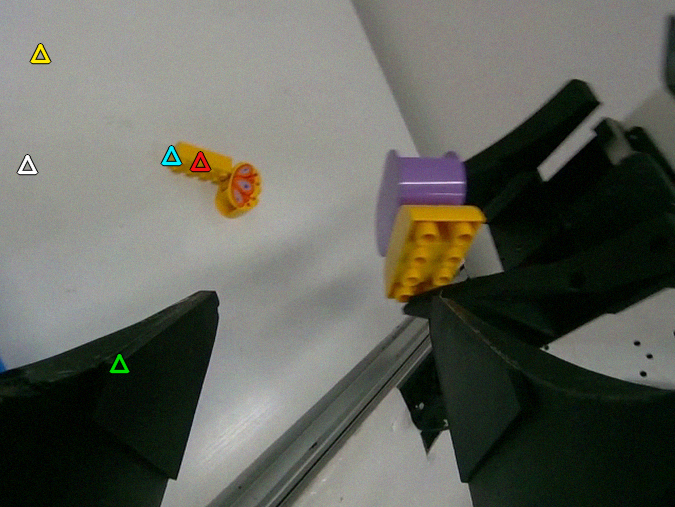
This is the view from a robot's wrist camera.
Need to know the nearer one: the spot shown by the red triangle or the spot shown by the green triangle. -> The spot shown by the green triangle
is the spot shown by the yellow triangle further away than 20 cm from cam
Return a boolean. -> True
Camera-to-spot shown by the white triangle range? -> 36.3 cm
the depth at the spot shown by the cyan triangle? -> 45.1 cm
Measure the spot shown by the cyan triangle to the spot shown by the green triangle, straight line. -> 41.2 cm
